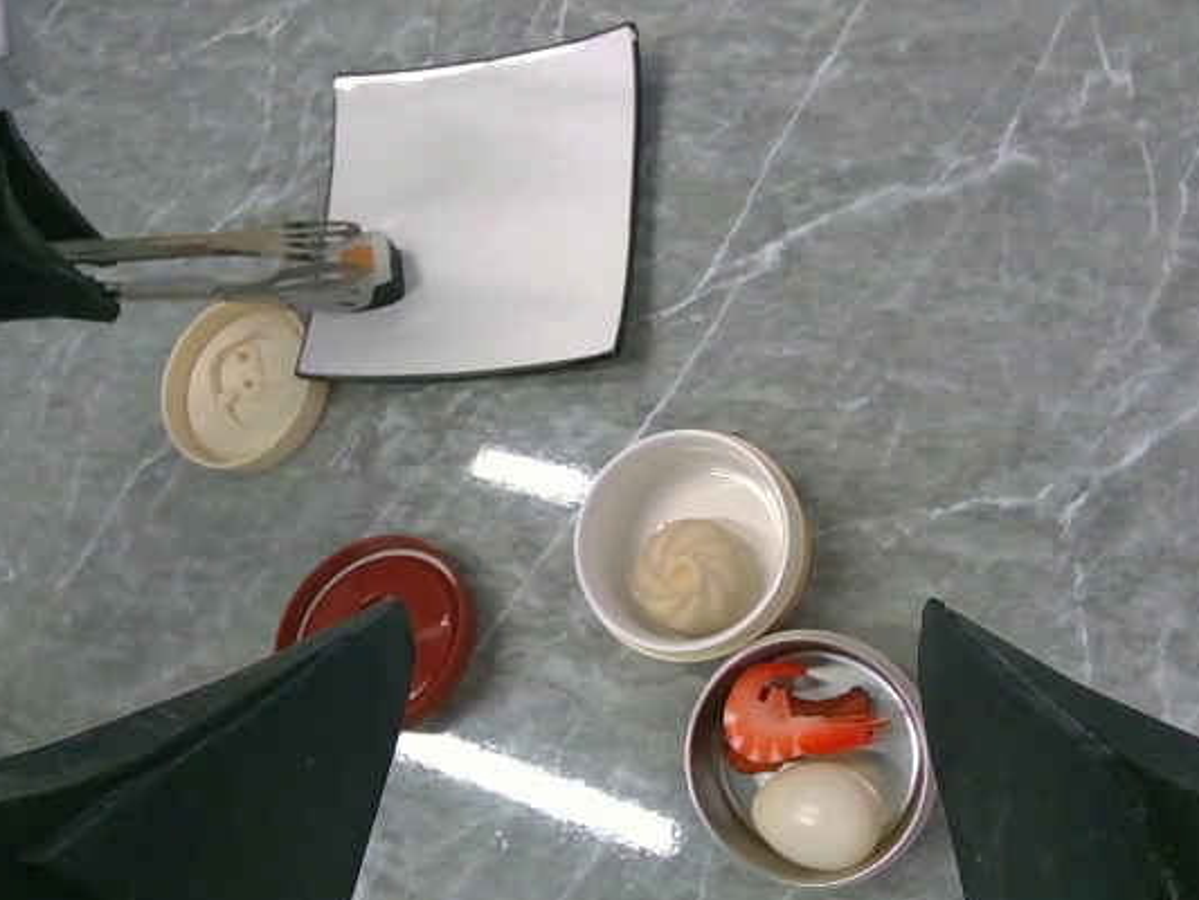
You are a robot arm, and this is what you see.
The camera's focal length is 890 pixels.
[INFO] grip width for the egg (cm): 5.2
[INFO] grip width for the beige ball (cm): 6.2
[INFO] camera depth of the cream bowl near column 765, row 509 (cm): 46.2
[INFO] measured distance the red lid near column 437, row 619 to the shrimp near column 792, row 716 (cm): 21.1
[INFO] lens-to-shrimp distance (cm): 41.3
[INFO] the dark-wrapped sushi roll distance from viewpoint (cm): 53.6
